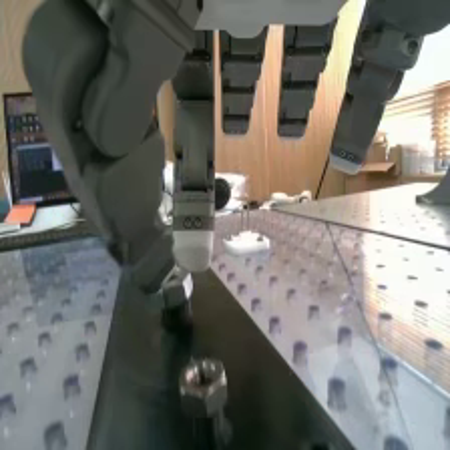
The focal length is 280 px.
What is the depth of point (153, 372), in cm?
10.9
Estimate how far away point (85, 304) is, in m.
0.201
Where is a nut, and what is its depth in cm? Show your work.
Pixel: (203, 390)
Edges: (179, 388), (226, 388)
Size in the image = 226 - 179 = 47 px
Physical size ≈ 1.3 cm
Distance = focal length × physical size / size in the image = 280 × 1.3 / 47 = 7.7 cm
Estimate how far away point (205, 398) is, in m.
0.072
